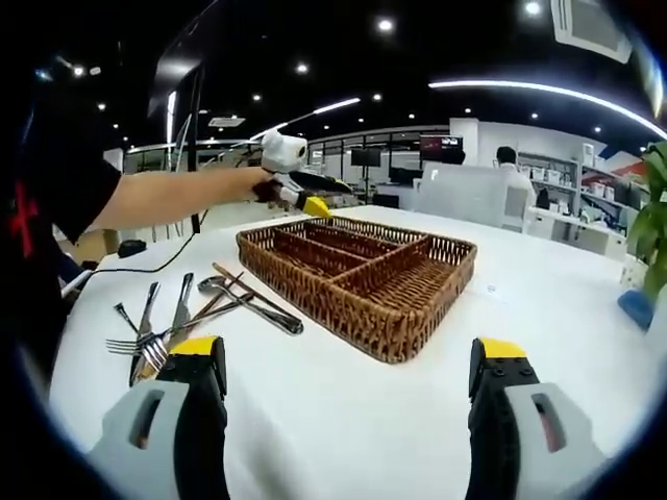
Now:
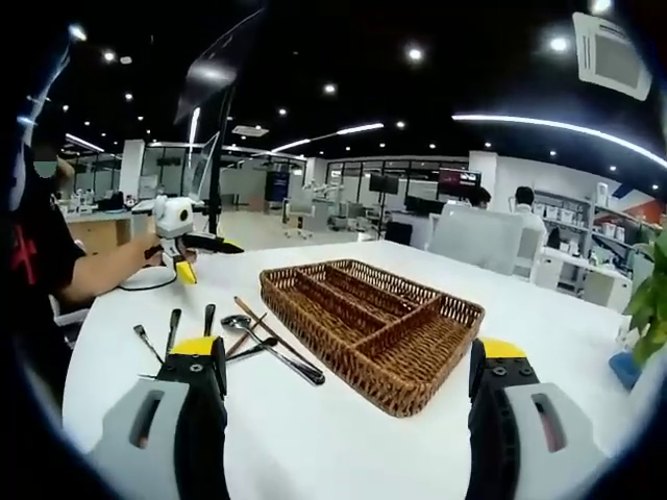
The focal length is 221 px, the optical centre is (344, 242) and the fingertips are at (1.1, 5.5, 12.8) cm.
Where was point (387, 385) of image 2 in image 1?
[370, 320]
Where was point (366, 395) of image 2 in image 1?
[350, 340]
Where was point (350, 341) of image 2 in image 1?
[326, 277]
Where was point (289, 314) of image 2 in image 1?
[264, 267]
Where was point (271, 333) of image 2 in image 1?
[247, 290]
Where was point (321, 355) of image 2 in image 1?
[298, 303]
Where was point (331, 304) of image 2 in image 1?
[310, 255]
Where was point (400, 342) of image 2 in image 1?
[387, 284]
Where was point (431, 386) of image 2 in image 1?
[424, 317]
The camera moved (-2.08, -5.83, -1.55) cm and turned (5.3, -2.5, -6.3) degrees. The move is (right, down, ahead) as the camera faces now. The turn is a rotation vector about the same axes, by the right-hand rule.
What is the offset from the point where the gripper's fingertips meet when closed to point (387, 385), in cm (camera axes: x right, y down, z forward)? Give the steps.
Same point in image 1: (370, 320)
Lens distortion: too large to triangulate
Depth ≈ 17.8 cm
Right of the camera ≈ 4.1 cm
Down from the camera ≈ 14.0 cm
Offset = (right, down, depth) − fingertips = (4.1, 14.0, 17.8) − (1.1, 5.5, 12.8) = (3.0, 8.5, 5.0) cm
Would closing now pinch that exact spot? no
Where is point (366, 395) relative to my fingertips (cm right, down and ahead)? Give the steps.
Same point in image 1: (350, 340)
Lens distortion: too large to triangulate
Depth ≈ 19.6 cm
Right of the camera ≈ 2.3 cm
Down from the camera ≈ 16.6 cm
Offset = (right, down, depth) − fingertips = (2.3, 16.6, 19.6) − (1.1, 5.5, 12.8) = (1.2, 11.1, 6.8) cm
Would closing now pinch that exact spot? no
